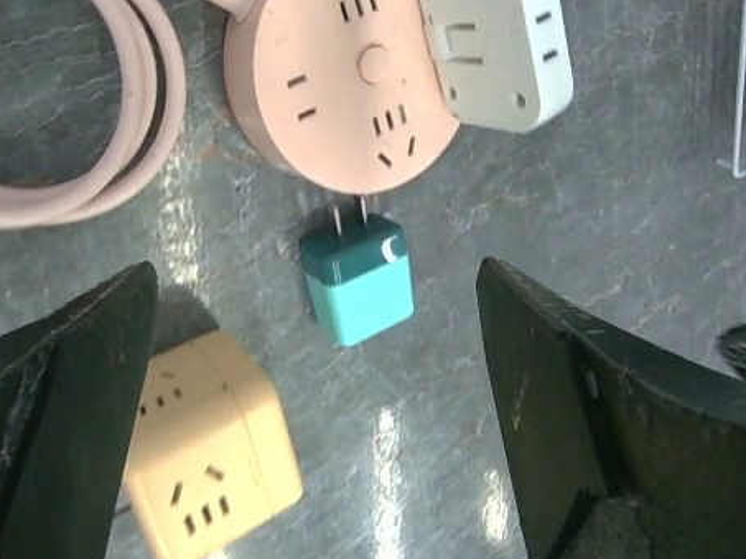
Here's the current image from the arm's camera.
[request] If the teal plug at (356, 279) started tipping sideways toward the white plug at (494, 32), which side of the teal plug at (356, 279), left or right as the camera sees it, would need a brace?
[reply] Right
[request] Trimming a strip off just one side edge, which side, left or right, would you crop to cut out the white plug at (494, 32) but keep the teal plug at (356, 279)?
[reply] Right
[request] For someone standing in front of the camera and facing it, is the cream cube socket at (208, 470) to their left or right?
[reply] Right
[request] From the camera's angle, does the round pink socket at (345, 73) head right if it's pushed at the cream cube socket at (208, 470)?
[reply] No
[request] Scanning upward from the bottom edge of the image, which of the cream cube socket at (208, 470) or the white plug at (494, 32) do you hit last?
[reply] The white plug
